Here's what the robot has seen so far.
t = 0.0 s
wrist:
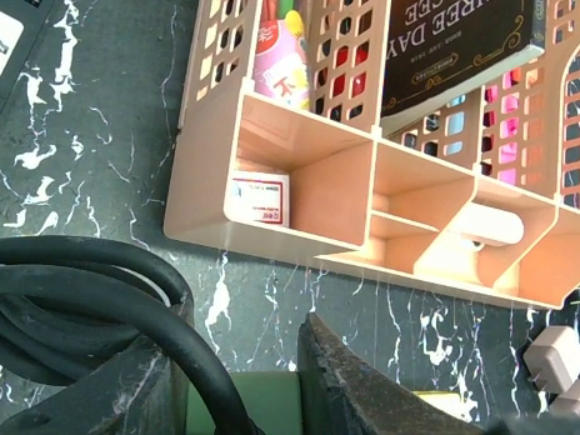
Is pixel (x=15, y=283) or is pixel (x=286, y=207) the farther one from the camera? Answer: pixel (x=286, y=207)
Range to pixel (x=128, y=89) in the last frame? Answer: approx. 32.2 centimeters
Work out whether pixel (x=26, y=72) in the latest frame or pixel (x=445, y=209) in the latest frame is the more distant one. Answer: pixel (x=445, y=209) in the latest frame
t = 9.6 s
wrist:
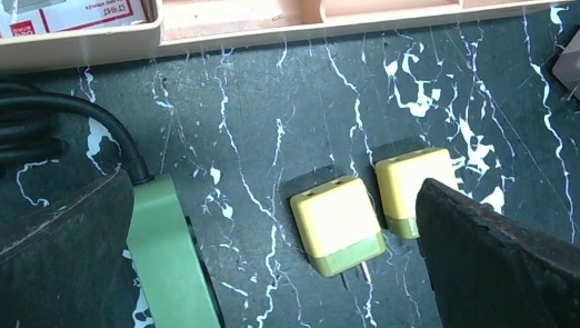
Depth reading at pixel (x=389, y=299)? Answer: approx. 30.5 centimeters
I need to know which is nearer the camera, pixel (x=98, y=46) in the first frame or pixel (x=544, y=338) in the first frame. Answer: pixel (x=98, y=46) in the first frame
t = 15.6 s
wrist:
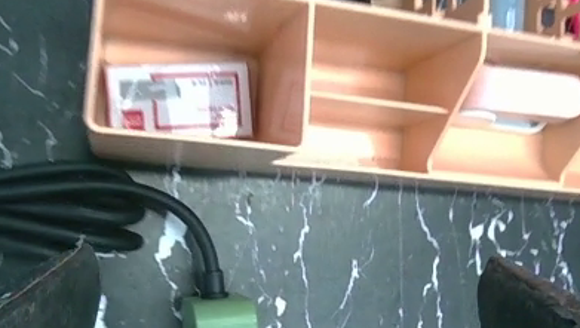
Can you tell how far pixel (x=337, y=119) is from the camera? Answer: approx. 33.4 centimeters
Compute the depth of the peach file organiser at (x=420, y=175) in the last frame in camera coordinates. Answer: approx. 31.9 centimeters
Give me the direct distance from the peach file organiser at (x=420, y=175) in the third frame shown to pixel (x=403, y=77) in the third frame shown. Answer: approx. 6.2 centimeters
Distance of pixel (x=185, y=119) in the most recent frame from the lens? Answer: approx. 31.3 centimeters
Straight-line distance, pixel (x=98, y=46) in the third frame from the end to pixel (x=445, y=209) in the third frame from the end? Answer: approx. 23.5 centimeters
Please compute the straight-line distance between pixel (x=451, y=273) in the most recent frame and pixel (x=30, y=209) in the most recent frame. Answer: approx. 22.7 centimeters
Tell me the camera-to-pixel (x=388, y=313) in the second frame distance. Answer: approx. 30.6 centimeters
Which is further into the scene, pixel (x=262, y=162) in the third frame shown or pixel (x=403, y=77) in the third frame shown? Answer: pixel (x=403, y=77) in the third frame shown
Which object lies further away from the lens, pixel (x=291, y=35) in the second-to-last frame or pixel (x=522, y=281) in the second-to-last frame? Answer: pixel (x=291, y=35) in the second-to-last frame
